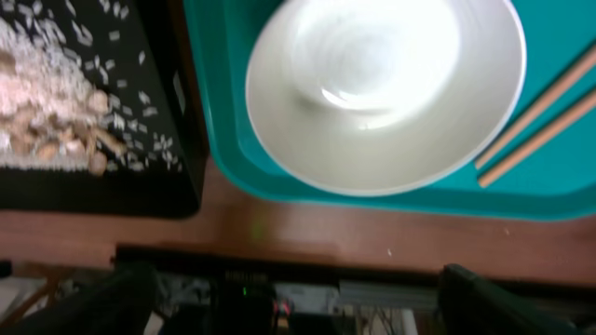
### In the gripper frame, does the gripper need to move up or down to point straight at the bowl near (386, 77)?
up

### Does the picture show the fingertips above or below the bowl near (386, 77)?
below

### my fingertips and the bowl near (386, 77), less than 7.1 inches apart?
yes

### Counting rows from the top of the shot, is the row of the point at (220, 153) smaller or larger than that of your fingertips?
smaller

